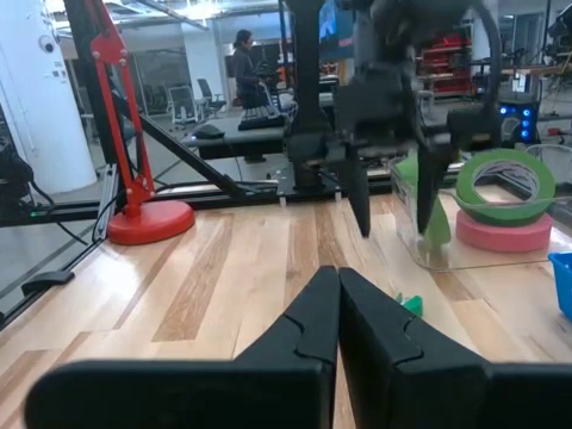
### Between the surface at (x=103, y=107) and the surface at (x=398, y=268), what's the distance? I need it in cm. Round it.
about 52 centimetres

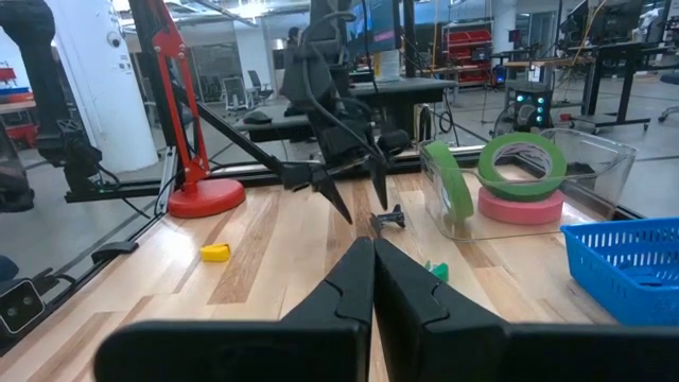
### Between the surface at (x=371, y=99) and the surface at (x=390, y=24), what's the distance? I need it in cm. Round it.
about 31 centimetres

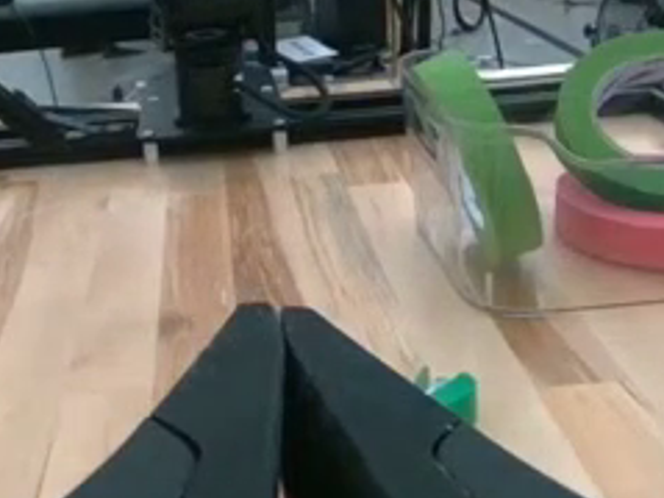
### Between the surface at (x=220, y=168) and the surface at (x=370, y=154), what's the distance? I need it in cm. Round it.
about 12 centimetres

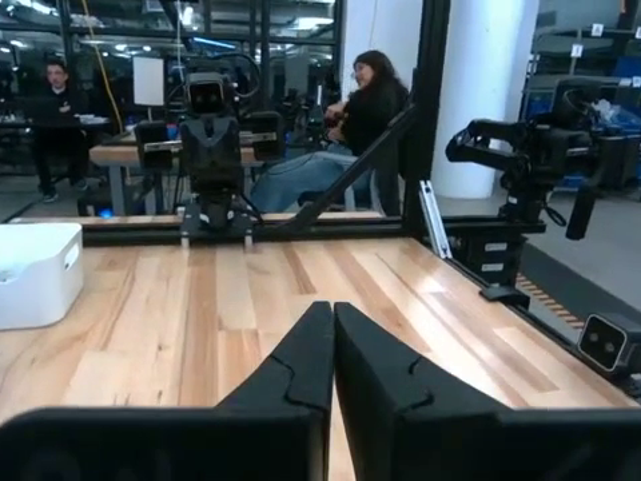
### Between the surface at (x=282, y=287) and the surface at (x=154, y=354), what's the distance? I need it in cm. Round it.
about 21 centimetres

